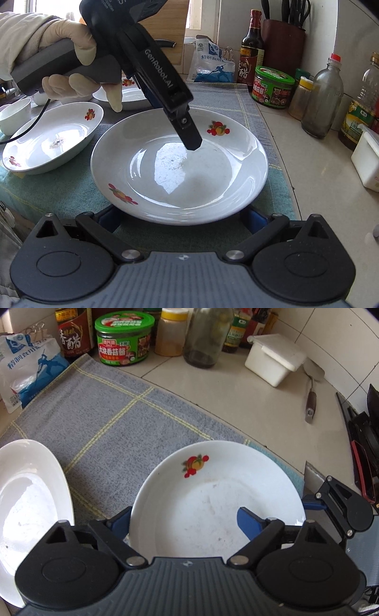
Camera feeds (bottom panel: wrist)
- estimated 3D distance, the grey checked cloth at (114, 422) to the spot at pixel (294, 373): 0.50 m
- distance from camera to the green-lid jar at (124, 339): 0.21 m
- the fruit-print plate at (217, 497) distance to camera: 0.17 m
- distance from the fruit-print plate at (217, 497) to the green-lid jar at (124, 339): 0.27 m
- distance camera to the spot at pixel (90, 453): 0.18 m
- the grey checked cloth at (114, 422) distance from viewpoint: 0.20 m
- the spot at pixel (270, 429) depth estimate: 0.26 m
- distance camera to the spot at pixel (53, 404): 0.20 m
